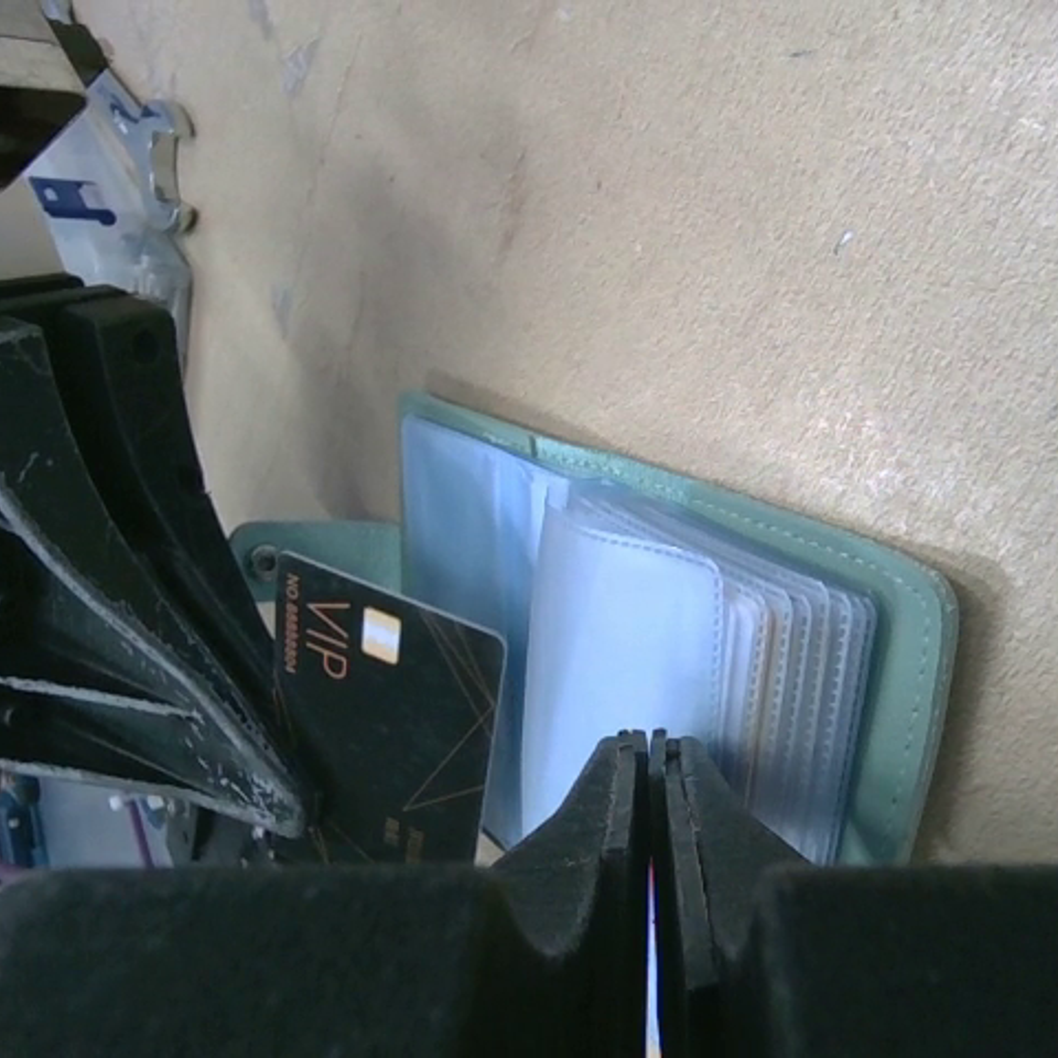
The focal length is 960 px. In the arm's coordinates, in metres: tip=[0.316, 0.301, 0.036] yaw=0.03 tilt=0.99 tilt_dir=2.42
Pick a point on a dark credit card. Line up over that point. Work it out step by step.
Dark credit card: at (386, 671)
Spot straight below the gripper: (781, 732)
Gap right in the image ~ -0.079 m
Gap up in the image ~ 0.001 m
Image right, in the arm's axes = (cos(yaw), sin(yaw)) = (cos(0.03), sin(0.03)) = (1.000, 0.030)
Image up, in the arm's axes = (-sin(yaw), cos(yaw)) = (-0.030, 1.000)
Move = gap right * image right + gap up * image up = -0.079 * (1.000, 0.030) + 0.001 * (-0.030, 1.000) = (-0.079, -0.001) m
Goal = tip + move = (0.316, 0.301) + (-0.079, -0.001) = (0.237, 0.300) m
Length of the move = sqrt((-0.079)**2 + (-0.001)**2) = 0.079 m
Already lined up (within 0.02 m)? 0.079 >= 0.02, so no
